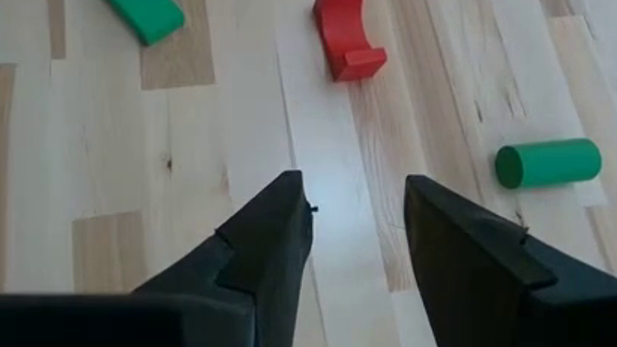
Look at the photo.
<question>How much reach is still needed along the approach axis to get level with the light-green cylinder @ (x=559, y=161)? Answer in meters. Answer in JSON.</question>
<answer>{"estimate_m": 0.187}</answer>
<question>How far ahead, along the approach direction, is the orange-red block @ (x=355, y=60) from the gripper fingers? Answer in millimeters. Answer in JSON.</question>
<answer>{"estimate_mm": 202}</answer>
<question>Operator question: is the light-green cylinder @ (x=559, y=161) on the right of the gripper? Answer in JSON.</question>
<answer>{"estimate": true}</answer>
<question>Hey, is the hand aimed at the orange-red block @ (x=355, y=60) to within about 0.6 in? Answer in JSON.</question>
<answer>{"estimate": false}</answer>
